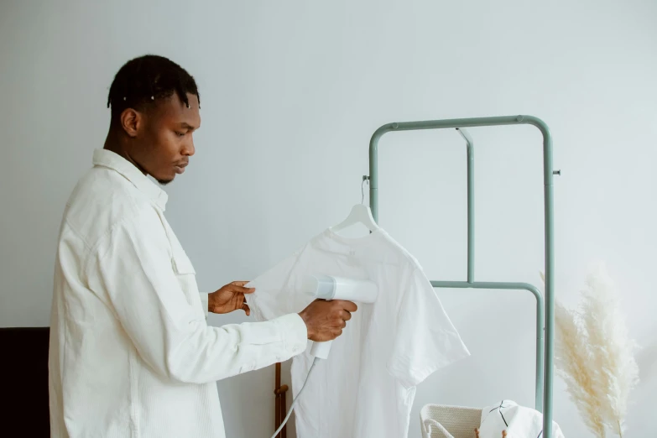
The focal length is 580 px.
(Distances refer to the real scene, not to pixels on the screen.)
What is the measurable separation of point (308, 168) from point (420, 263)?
0.52 metres

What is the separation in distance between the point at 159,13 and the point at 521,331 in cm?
176

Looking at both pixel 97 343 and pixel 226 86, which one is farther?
pixel 226 86

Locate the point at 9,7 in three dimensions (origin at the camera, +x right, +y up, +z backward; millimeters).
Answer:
(-1293, 856, -2346)

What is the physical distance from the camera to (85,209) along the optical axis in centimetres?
100

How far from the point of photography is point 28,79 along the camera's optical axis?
2309 millimetres

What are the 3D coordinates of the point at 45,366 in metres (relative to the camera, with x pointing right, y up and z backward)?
(-0.93, -0.48, -1.89)

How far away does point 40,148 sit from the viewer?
228 centimetres

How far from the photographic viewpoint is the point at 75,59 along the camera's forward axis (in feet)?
7.48

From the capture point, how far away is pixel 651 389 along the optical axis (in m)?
1.80

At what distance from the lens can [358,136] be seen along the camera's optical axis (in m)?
2.04

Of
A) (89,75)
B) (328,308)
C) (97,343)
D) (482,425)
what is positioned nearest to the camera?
(97,343)

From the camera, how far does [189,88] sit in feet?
3.72

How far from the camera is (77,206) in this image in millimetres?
1017

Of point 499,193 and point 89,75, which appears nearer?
point 499,193

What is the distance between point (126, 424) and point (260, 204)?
1.19m

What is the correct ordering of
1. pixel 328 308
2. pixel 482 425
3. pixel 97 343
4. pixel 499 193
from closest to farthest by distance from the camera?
1. pixel 97 343
2. pixel 328 308
3. pixel 482 425
4. pixel 499 193

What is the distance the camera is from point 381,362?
1350 mm

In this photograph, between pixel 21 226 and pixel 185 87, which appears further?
pixel 21 226

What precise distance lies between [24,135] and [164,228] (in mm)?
1557

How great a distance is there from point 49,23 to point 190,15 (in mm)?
600

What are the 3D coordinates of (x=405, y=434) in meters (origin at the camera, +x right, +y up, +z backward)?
(0.17, -0.48, -1.30)

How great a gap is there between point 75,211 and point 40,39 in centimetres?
163
